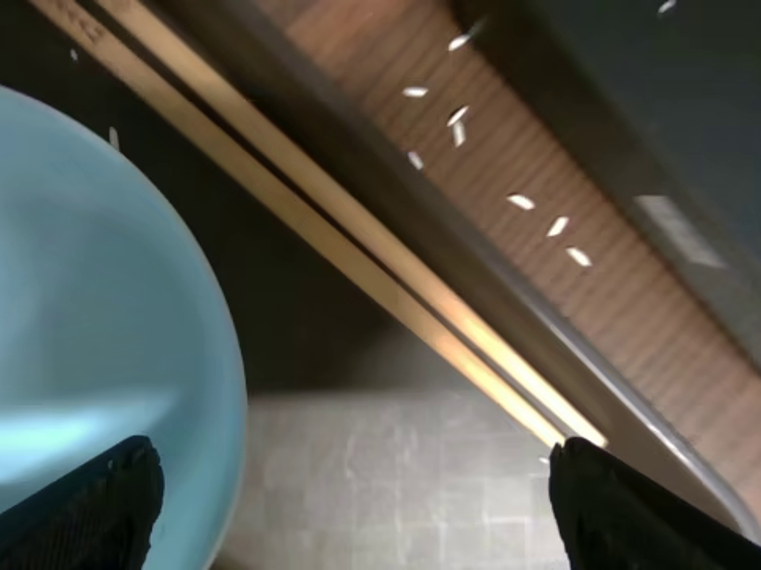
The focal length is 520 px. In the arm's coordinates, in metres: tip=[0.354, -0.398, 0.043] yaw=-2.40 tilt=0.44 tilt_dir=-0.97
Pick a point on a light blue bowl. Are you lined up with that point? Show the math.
Light blue bowl: pixel (38, 342)
Where the gripper would land: (336, 406)
Offset right in the image ≈ -0.079 m
Offset up in the image ≈ 0.018 m
Image right, in the arm's axes = (cos(yaw), sin(yaw)) = (cos(-2.40), sin(-2.40)) = (-0.737, -0.675)
Image up, in the arm's axes = (-sin(yaw), cos(yaw)) = (0.675, -0.737)
Move = offset right × image right + offset up × image up = -0.079 × (-0.737, -0.675) + 0.018 × (0.675, -0.737) = (0.070, 0.040) m
Target = tip + move = (0.354, -0.398) + (0.070, 0.040) = (0.424, -0.358) m
Length of the move = √(0.070² + 0.040²) = 0.081 m
Lined up (within 0.02 m)? 0.081 ≥ 0.02, so no
